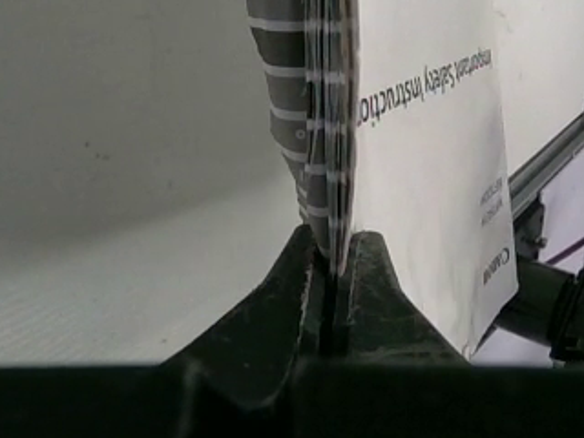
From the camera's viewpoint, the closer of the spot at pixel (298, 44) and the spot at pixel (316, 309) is the spot at pixel (316, 309).
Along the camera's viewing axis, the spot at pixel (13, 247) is 22.5 cm out.
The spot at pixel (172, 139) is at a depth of 26.1 cm.
